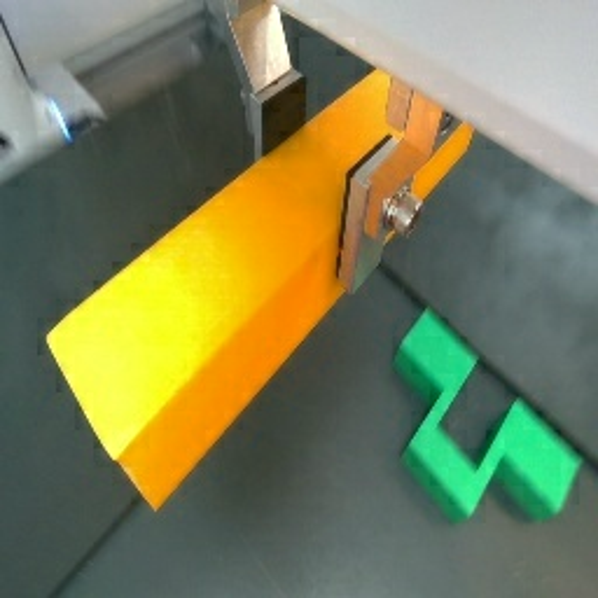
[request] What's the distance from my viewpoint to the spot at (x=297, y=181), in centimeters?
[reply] Measured from the camera, the spot at (x=297, y=181) is 14.2 cm away.
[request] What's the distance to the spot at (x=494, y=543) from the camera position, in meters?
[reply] In this image, the depth of the spot at (x=494, y=543) is roughly 0.309 m.
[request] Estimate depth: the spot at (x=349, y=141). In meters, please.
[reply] Relative to the camera, the spot at (x=349, y=141) sits at a depth of 0.154 m.
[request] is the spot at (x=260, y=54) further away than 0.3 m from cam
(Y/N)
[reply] N
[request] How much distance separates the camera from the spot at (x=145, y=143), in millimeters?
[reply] Seen from the camera, the spot at (x=145, y=143) lies at a depth of 290 mm.
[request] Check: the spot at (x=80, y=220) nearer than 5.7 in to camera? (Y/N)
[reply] N
